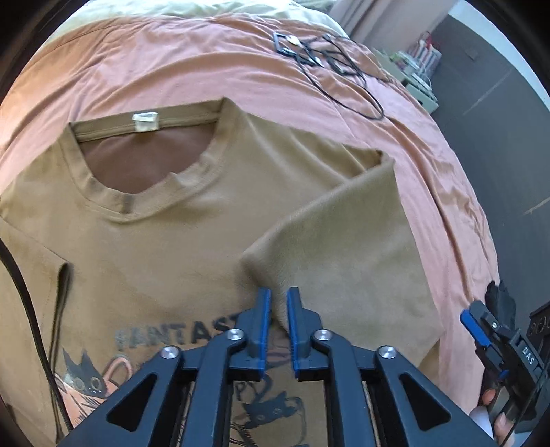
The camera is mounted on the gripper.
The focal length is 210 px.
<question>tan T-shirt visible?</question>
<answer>Yes</answer>
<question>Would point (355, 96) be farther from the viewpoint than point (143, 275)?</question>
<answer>Yes</answer>
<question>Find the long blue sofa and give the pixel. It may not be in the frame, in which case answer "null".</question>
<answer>null</answer>
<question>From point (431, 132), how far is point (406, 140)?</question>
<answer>Roughly 0.217 metres</answer>
